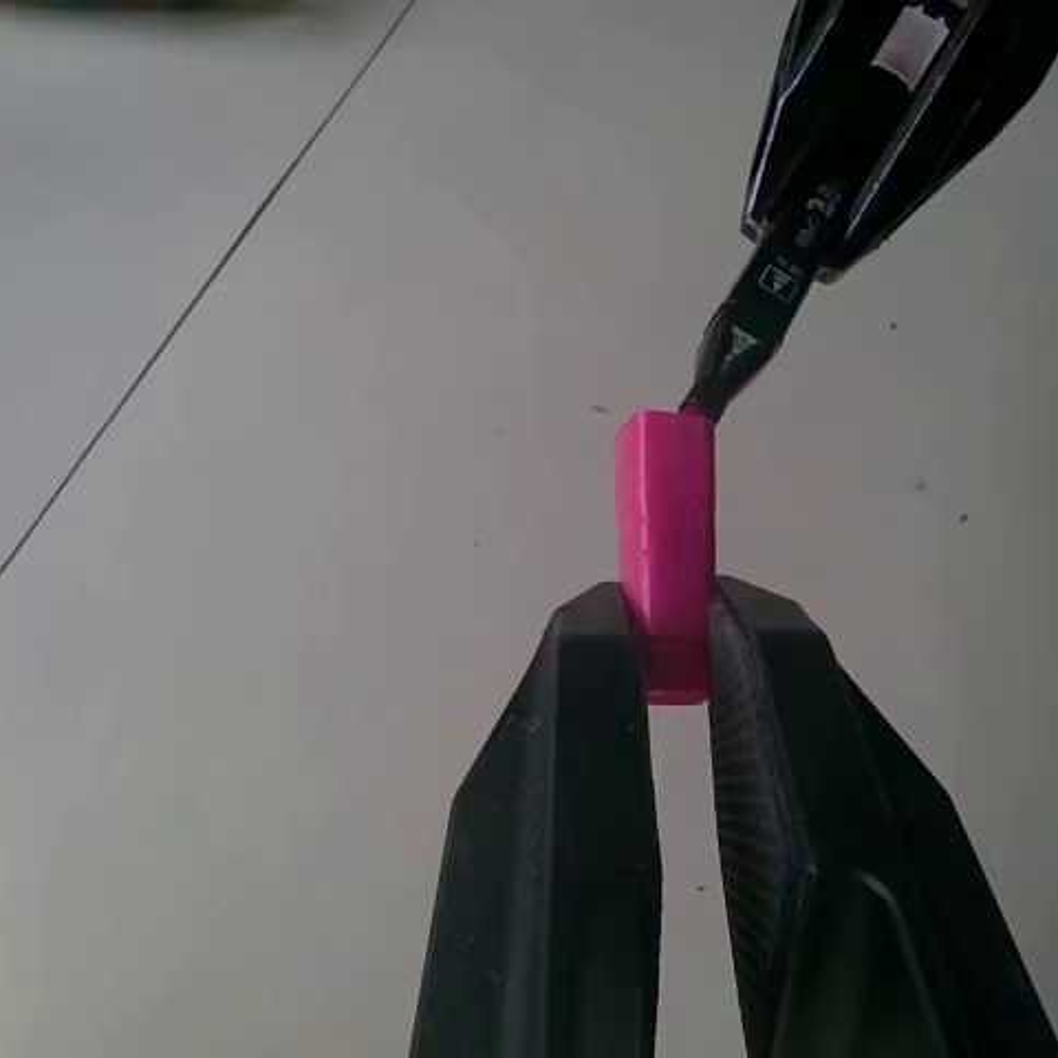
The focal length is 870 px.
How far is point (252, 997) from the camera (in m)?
0.140
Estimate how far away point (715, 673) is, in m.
0.090
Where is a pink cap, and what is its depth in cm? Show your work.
Pixel: (664, 450)
Edges: (663, 410), (669, 703)
Size in pixels = sqrt((669 - 663)^2 + (703 - 410)^2) = 293 px
Actual size: about 3.4 cm
Depth = focal length * actual size / size in pixels = 870 * 3.4 / 293 = 10.1 cm
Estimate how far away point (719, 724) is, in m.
0.089
